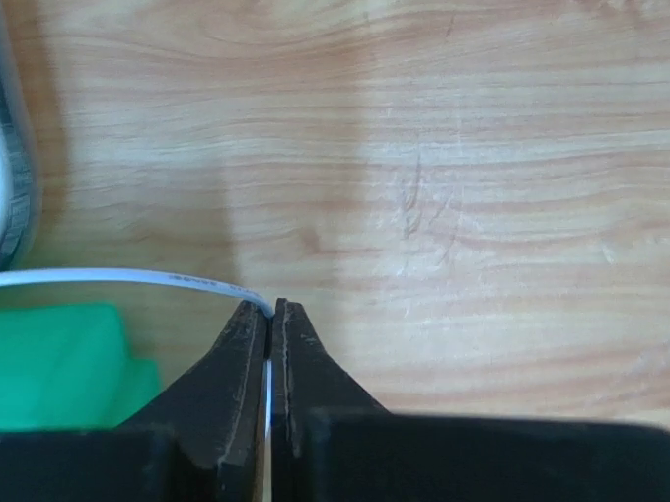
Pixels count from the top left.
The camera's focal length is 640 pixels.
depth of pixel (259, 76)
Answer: 17.7cm
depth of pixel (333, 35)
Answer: 17.4cm
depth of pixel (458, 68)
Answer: 17.8cm
